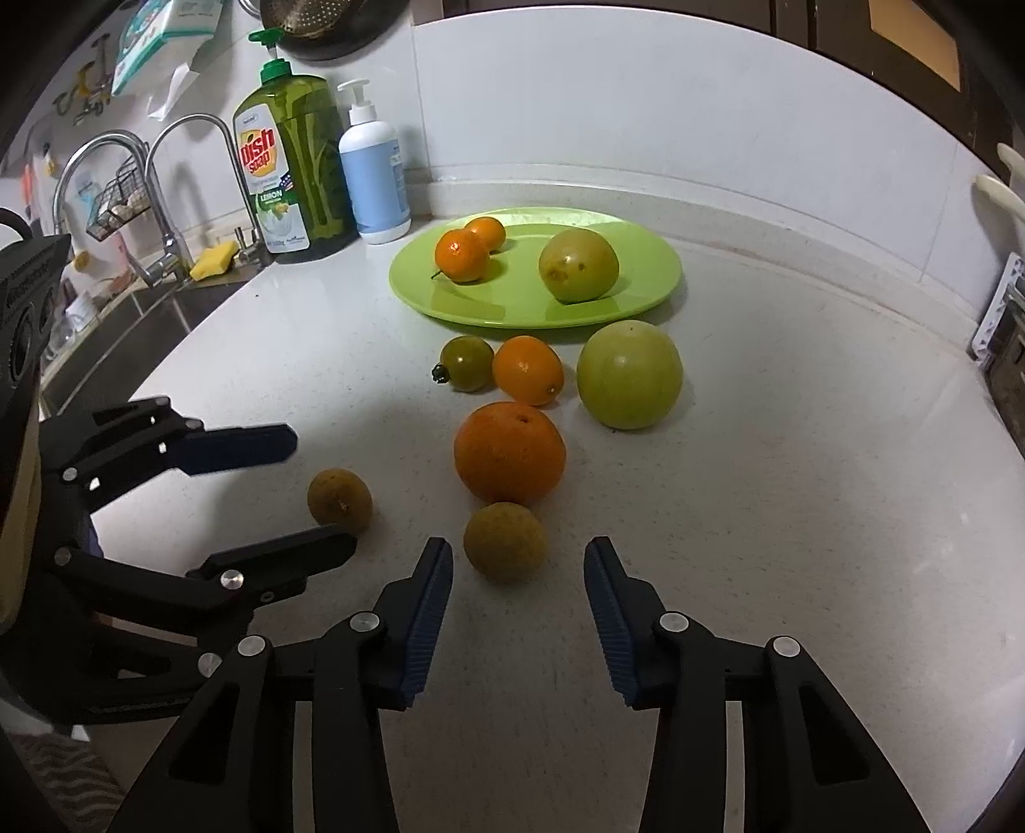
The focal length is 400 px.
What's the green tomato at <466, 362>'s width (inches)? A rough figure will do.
around 1 inch
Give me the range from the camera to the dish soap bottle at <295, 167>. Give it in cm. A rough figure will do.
around 27 centimeters
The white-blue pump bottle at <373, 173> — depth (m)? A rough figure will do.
around 0.30 meters
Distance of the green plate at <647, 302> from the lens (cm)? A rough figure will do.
around 22 centimeters
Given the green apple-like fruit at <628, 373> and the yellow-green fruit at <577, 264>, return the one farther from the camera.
the yellow-green fruit
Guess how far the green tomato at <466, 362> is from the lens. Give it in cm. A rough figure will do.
around 19 centimeters
